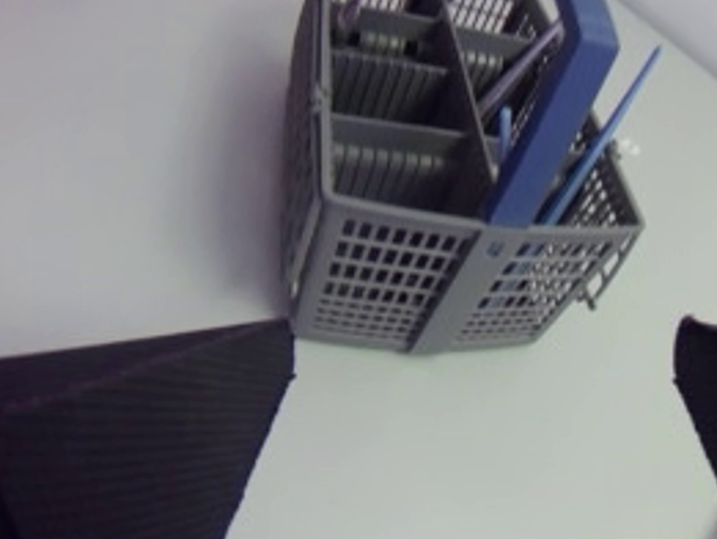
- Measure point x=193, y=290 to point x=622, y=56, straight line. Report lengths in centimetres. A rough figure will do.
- 52 cm.
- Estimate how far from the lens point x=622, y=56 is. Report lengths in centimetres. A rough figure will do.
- 61 cm.
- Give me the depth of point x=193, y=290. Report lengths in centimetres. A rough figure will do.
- 33 cm.
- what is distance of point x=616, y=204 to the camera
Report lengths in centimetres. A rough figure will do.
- 28 cm.
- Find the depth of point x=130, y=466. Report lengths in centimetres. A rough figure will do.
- 6 cm.
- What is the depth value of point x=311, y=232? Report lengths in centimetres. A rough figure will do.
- 26 cm.
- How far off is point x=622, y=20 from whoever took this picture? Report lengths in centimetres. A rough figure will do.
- 67 cm.
